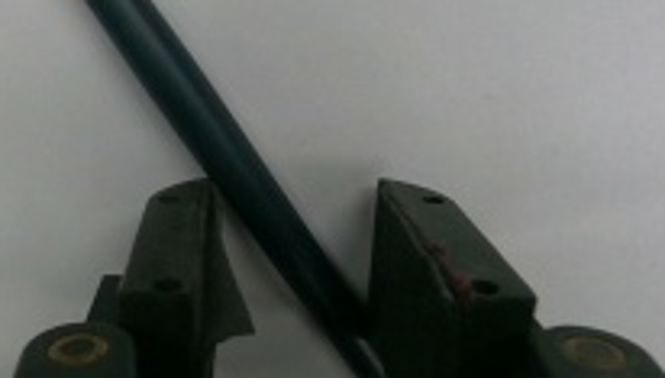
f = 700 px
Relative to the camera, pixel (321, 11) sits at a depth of 10 cm.
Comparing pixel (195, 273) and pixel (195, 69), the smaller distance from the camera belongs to pixel (195, 273).
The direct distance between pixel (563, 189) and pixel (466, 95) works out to 2 cm.
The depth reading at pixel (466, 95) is 11 cm.
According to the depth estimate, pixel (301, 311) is 11 cm from the camera.
